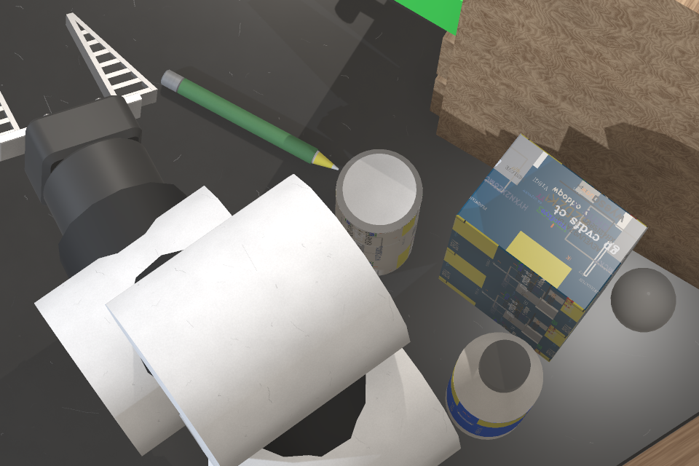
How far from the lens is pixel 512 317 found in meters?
1.243

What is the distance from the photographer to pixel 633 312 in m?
1.251

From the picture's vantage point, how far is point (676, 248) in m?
1.241

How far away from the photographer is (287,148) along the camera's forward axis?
1.302 meters

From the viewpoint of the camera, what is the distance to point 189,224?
108.9cm

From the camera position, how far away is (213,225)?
3.558 feet

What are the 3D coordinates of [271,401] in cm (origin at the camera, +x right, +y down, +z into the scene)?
(-3.9, 8.5, 96.8)

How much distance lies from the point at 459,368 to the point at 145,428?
0.681ft

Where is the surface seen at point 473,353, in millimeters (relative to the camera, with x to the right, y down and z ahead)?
(76, 73, 1169)

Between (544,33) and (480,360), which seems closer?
(544,33)

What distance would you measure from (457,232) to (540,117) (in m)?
0.087

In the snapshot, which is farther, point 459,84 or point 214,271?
point 459,84

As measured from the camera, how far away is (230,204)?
1303 millimetres

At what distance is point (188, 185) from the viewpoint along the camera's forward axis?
130.5 centimetres

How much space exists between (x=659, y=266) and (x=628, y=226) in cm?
18.8

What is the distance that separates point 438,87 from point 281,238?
12.36 inches

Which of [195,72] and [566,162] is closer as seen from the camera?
[566,162]
